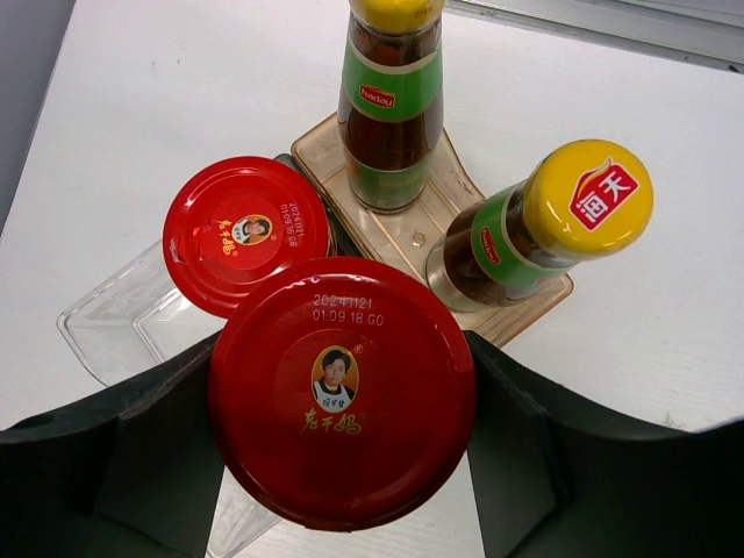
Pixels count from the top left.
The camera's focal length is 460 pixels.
Query: Give your best guess for how wide the red lid located at x=342, y=377 is.
(1) 6.6 cm
(2) 10.8 cm
Result: (1)
Query: Find the depth of the red lid located at x=342, y=377.
(1) 5.5 cm
(2) 21.7 cm
(3) 11.0 cm
(4) 43.0 cm
Result: (3)
